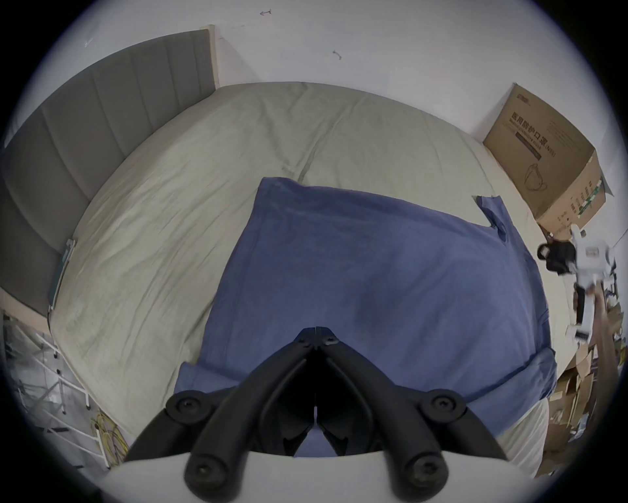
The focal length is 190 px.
Q1. From where this photo was taken, how far away is point [337, 147]?
A1. about 31.8 centimeters

Q2. Is point [436, 354] nearer the camera than point [155, 226], or is it the reverse?
A2. point [436, 354]

Q3. From the camera's point of view, is point [272, 303] more than 30 centimeters away? (Y/N)
A3. N

Q4. What's the distance from my viewpoint to point [408, 283]?
A4. about 19.8 centimeters

Q5. how far is it point [272, 303] to point [436, 354]
A5. about 18.9 centimeters

